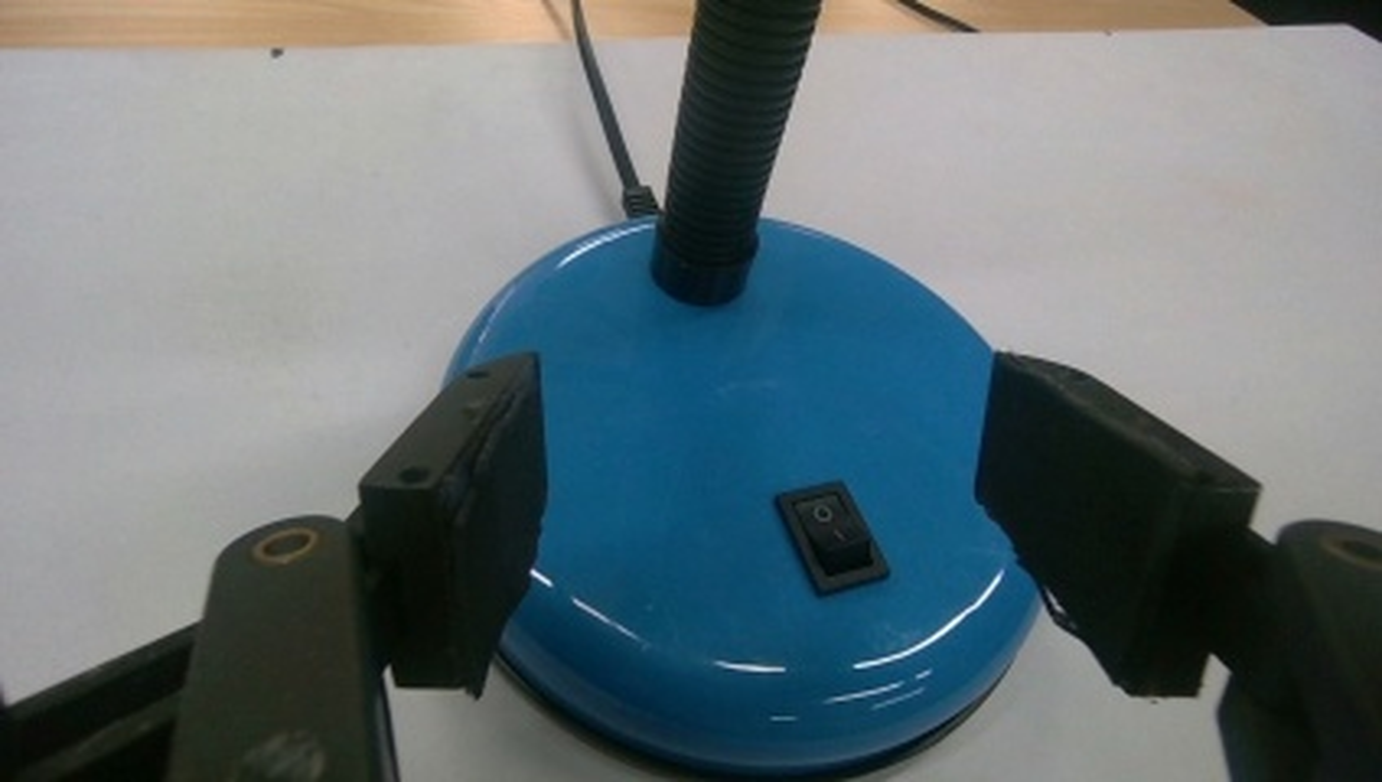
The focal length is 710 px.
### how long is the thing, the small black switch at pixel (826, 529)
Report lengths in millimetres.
close to 19 millimetres

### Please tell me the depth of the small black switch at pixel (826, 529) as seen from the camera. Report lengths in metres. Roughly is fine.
Estimated at 0.13 metres.

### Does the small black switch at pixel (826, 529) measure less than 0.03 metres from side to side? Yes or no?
yes

